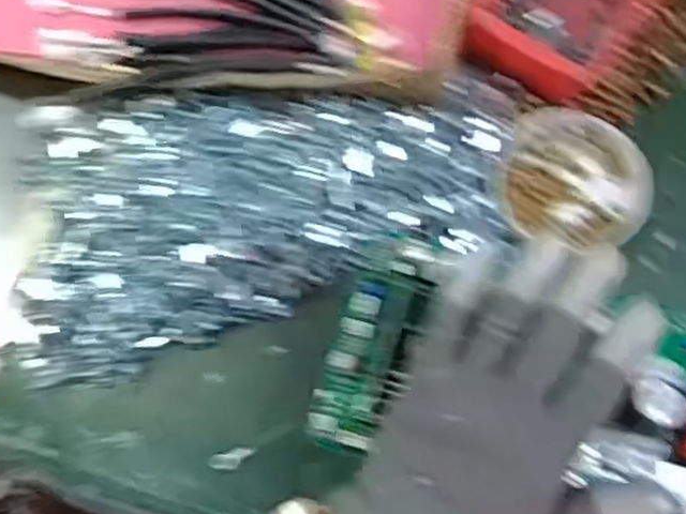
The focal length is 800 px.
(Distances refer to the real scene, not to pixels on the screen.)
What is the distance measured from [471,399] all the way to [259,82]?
28.2cm

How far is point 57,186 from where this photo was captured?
21.37 inches

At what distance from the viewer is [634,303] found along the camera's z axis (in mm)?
327

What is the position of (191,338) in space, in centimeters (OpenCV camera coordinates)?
(-10.2, 5.5, 52.6)

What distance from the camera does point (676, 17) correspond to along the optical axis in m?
0.583

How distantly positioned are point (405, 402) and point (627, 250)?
25.5 centimetres

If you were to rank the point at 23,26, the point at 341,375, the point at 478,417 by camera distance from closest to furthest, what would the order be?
the point at 478,417 < the point at 341,375 < the point at 23,26

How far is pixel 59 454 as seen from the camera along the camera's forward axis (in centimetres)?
50.8

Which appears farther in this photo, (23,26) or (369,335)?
(23,26)

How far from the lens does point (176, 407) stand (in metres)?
0.522

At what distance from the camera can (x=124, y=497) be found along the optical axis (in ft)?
1.692

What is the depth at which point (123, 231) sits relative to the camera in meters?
0.531

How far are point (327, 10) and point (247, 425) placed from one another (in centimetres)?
28.9

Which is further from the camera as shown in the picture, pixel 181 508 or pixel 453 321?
pixel 181 508

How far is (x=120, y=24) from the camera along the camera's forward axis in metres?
0.576

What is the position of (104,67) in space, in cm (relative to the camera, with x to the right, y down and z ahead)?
(-16.6, -13.0, 55.5)

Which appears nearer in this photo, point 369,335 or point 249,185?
point 369,335

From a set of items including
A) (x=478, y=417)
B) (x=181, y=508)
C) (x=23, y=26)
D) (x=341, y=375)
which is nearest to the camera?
(x=478, y=417)

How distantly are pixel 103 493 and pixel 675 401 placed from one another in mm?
358

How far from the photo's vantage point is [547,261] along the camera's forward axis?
1.141 ft

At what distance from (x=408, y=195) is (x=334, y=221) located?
54mm

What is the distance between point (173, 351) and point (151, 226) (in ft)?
0.278

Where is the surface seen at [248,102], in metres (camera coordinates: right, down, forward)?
(-0.064, -0.102, 0.535)
